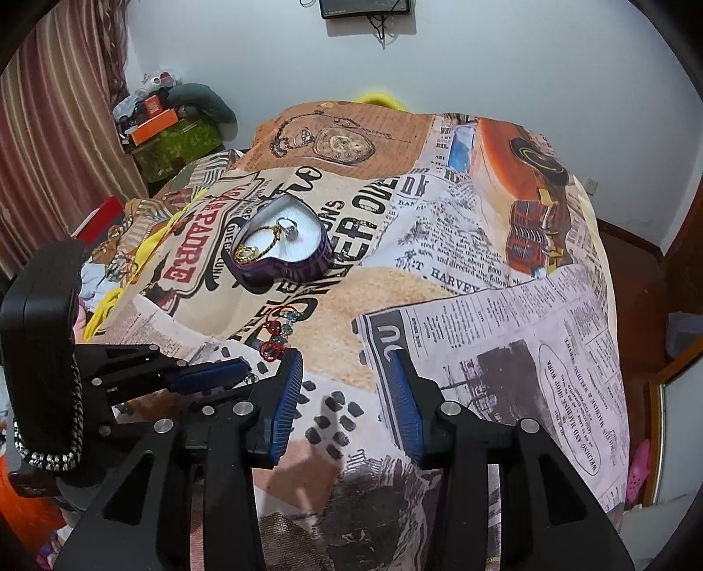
- Depth estimate for point column 550, row 341, please. Report lengths in centimeters. Round it. Reply in plain English.
- In camera coordinates, point column 550, row 341 has a depth of 19 cm.
- Is point column 402, row 335 more than 30 cm from where the picture was taken? Yes or no?
- no
- Please tell me the depth of point column 213, row 230 as seen from the camera. Report lengths in centimeters. Round it. Reply in plain English.
- The distance between the lens and point column 213, row 230 is 33 cm.
- I wonder if point column 457, row 350 is further away from the camera than point column 216, row 317. Yes or no?
- no
- Given point column 341, row 129 and point column 196, row 339, return the one closer to the camera. Reply in plain English.
- In the comparison between point column 341, row 129 and point column 196, row 339, the closer to the camera is point column 196, row 339.
- What distance separates point column 402, row 335 from point column 457, row 350, in centimeters? Round it. Reply in plain English.
- The segment joining point column 402, row 335 and point column 457, row 350 has a length of 5 cm.
